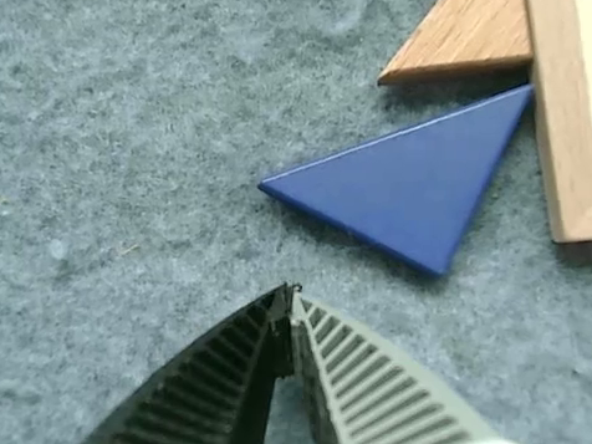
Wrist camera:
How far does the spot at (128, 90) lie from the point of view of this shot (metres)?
about 0.144 metres

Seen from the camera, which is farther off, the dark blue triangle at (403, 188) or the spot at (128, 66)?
the spot at (128, 66)

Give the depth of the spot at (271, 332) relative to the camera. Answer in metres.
about 0.116 metres

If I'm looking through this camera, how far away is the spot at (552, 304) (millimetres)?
about 125 millimetres

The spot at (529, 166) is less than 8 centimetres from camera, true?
no

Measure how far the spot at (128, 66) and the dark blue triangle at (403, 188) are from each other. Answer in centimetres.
about 7.6 centimetres

